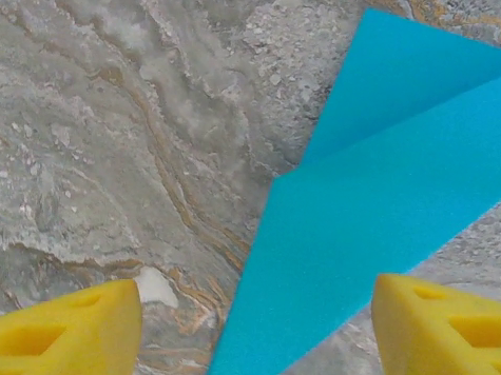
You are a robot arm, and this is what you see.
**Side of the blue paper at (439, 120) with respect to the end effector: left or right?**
Right.

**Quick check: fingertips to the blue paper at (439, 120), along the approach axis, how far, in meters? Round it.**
0.05 m.

